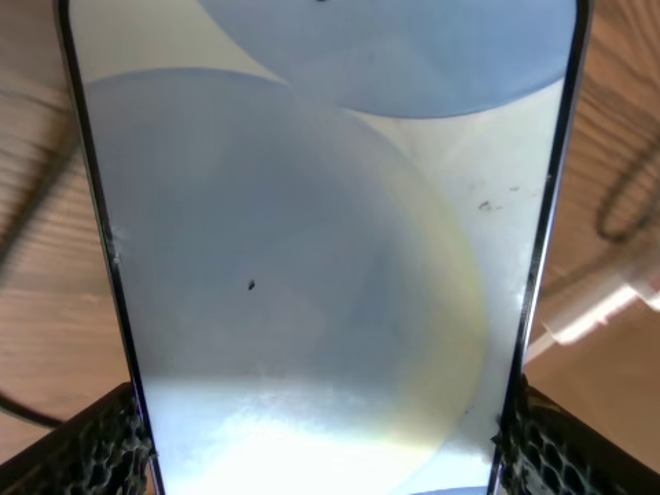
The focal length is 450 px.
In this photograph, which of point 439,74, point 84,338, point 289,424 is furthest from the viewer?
point 84,338

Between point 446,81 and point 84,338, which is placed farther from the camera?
point 84,338

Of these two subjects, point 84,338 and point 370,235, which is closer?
point 370,235

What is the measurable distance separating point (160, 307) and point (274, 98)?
0.138 ft

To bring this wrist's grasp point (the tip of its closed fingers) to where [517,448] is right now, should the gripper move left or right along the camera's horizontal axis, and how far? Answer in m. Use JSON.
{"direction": "right", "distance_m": 0.037}

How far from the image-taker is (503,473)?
9.4cm

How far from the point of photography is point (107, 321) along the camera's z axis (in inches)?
7.60

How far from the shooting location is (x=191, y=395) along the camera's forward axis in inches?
3.39

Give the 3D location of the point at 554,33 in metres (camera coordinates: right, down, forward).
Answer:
(0.033, -0.031, 0.065)

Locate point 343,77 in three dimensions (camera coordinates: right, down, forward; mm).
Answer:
(2, -26, 70)

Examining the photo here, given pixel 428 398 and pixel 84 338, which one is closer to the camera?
pixel 428 398

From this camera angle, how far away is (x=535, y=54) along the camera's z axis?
6.6cm

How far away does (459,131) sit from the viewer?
0.072m

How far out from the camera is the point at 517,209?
76mm

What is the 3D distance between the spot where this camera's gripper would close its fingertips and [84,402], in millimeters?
197

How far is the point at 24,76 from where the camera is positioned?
109mm

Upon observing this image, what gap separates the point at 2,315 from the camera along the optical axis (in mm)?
165

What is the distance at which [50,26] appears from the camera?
10.4cm

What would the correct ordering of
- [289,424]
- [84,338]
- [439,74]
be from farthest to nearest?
1. [84,338]
2. [289,424]
3. [439,74]

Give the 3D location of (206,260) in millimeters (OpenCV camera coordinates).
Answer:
(-22, 2, 79)

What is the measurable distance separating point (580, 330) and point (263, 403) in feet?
1.730

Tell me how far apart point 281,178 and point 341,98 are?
0.053 ft

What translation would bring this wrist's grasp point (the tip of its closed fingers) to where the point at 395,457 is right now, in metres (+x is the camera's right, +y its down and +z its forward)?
(0.014, 0.010, -0.002)

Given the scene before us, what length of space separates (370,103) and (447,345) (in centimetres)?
4.6

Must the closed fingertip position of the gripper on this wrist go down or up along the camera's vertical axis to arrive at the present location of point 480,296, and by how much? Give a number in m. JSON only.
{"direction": "up", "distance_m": 0.025}
